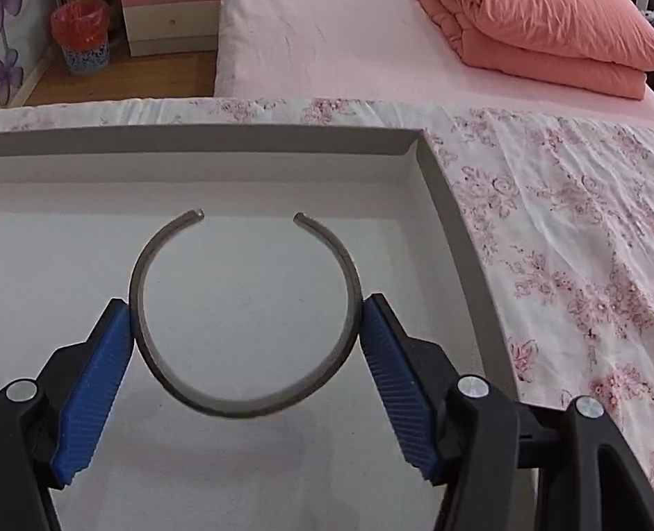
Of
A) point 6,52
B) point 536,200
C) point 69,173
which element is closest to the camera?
point 69,173

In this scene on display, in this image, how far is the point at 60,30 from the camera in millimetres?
1296

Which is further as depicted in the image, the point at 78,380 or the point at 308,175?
the point at 308,175

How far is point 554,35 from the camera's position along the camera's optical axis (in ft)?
2.656

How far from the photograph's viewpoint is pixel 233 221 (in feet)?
0.604

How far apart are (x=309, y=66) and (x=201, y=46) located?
3.379 feet

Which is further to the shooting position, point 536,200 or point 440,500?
point 536,200

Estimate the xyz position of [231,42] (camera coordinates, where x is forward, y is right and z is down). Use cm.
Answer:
(88.9, -21.2, -52.0)

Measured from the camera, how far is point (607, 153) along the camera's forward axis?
265 millimetres

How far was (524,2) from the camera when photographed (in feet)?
2.583

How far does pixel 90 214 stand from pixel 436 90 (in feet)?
2.730

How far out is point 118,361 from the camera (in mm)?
92

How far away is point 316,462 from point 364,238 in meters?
0.097

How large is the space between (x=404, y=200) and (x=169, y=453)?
0.479ft

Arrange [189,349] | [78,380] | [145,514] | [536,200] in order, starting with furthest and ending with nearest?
[536,200] → [189,349] → [145,514] → [78,380]

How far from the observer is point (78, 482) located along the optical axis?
4.48 inches

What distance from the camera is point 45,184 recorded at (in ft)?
0.587

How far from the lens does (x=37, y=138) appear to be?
16.7 cm

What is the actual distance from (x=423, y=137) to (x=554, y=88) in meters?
1.002

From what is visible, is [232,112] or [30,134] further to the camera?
[232,112]

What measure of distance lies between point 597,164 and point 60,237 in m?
0.328

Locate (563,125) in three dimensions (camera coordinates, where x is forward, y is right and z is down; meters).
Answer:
(0.276, 0.183, -0.094)

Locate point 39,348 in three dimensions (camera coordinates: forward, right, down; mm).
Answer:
(137, -108, 37)
